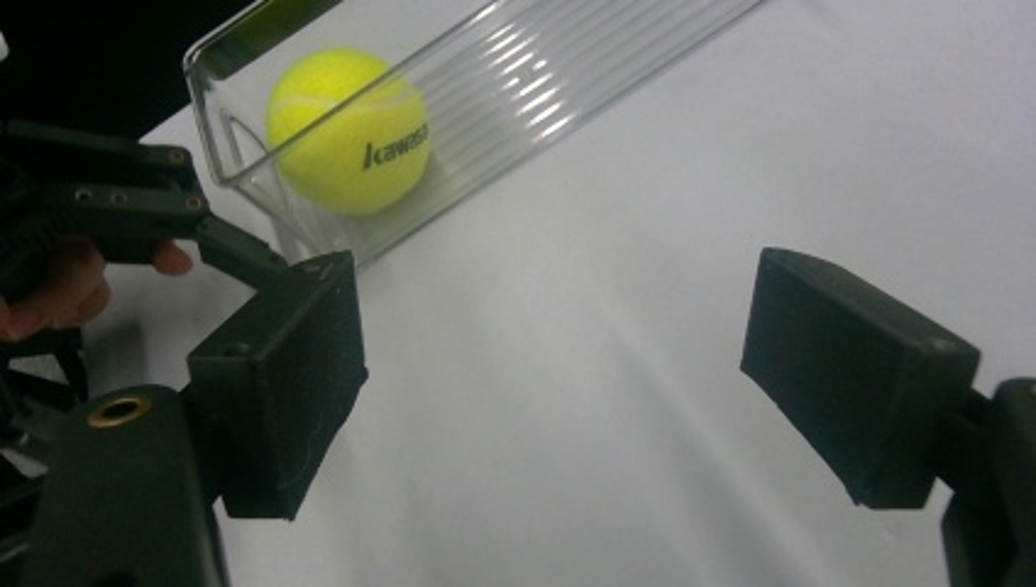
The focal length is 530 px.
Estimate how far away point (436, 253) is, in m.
0.235
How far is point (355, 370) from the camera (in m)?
0.098
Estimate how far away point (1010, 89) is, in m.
0.188
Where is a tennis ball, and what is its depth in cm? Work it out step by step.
Pixel: (355, 165)
Edge pixels: (287, 71), (406, 190)
Apparent size = √((406 - 287)² + (190 - 71)²) = 168 px
True size ≈ 6.6 cm
Distance from the camera = focal length · true size / apparent size = 530 · 6.6 / 168 = 20.8 cm
